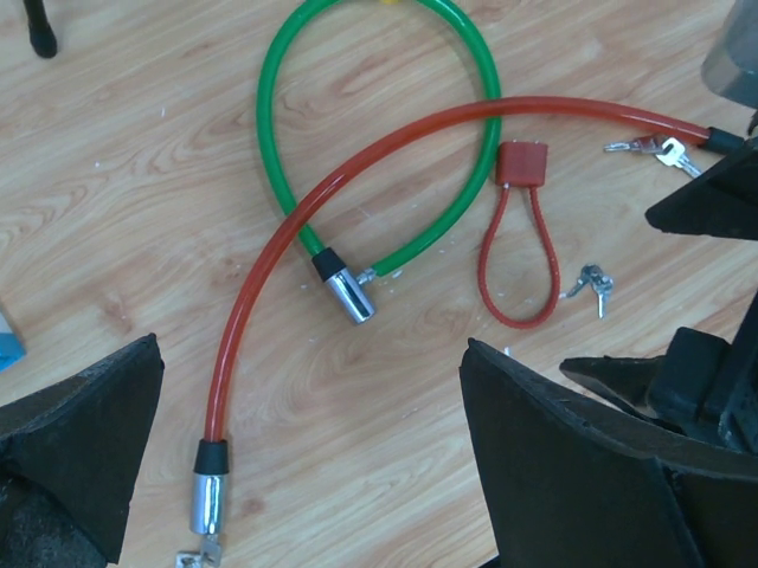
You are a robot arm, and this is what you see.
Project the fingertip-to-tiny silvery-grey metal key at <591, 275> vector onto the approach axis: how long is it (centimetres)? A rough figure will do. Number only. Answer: 17
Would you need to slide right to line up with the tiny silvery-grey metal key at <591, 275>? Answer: Yes
